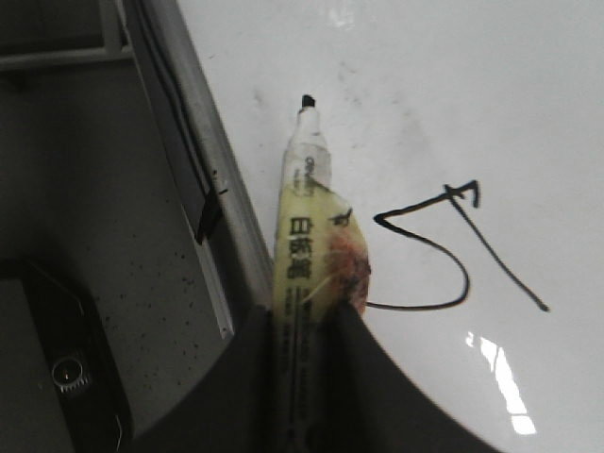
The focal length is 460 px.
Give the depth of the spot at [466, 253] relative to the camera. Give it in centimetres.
About 23.1 centimetres.
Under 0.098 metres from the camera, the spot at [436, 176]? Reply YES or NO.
NO.
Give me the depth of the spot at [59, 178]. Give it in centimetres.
108.8 centimetres or so.
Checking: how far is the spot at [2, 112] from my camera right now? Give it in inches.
It's roughly 43.3 inches from the lens.
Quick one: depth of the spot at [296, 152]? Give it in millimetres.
The spot at [296, 152] sits about 137 millimetres away.
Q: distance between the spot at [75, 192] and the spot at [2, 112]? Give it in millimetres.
I get 260 millimetres.
